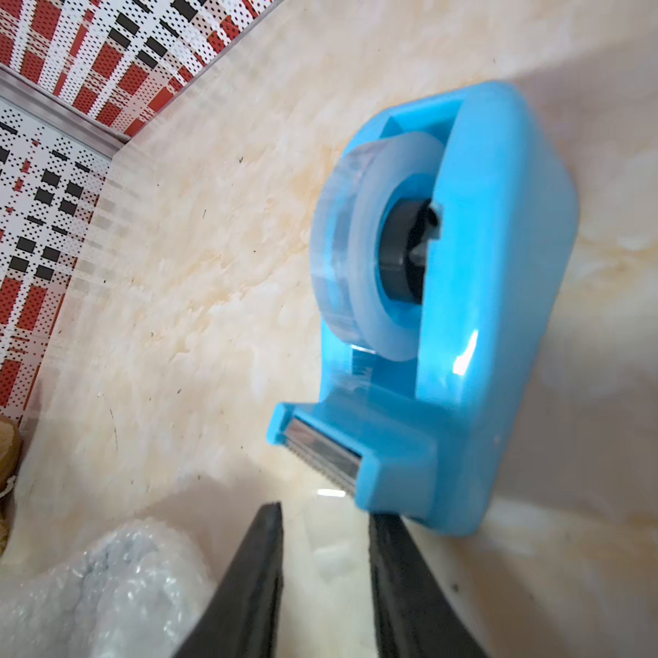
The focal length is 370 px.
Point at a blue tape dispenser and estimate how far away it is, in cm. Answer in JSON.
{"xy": [444, 229], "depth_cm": 8.1}
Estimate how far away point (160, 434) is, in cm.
23.4
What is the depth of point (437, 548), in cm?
10.3
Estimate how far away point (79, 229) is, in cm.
65.6
